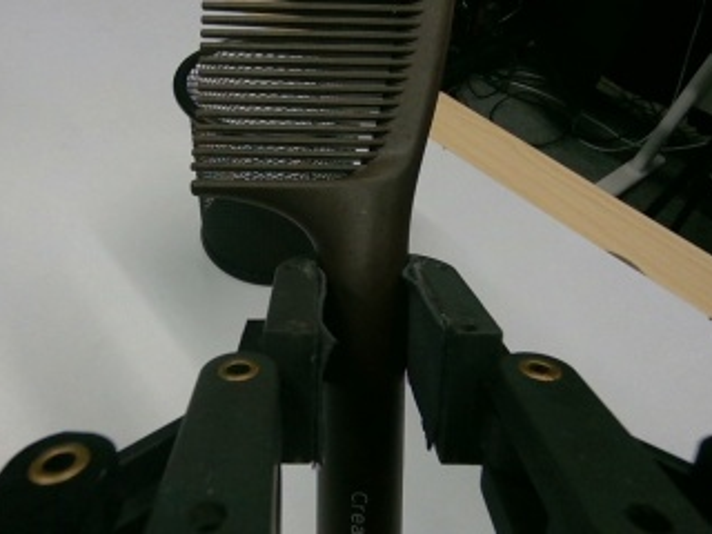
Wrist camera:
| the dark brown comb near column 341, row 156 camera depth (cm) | 8.2 |
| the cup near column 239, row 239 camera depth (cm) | 24.5 |
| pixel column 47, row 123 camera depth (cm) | 32.7 |
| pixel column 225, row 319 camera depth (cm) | 24.7 |
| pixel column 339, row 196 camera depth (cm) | 8.2 |
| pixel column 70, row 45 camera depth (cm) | 39.9 |
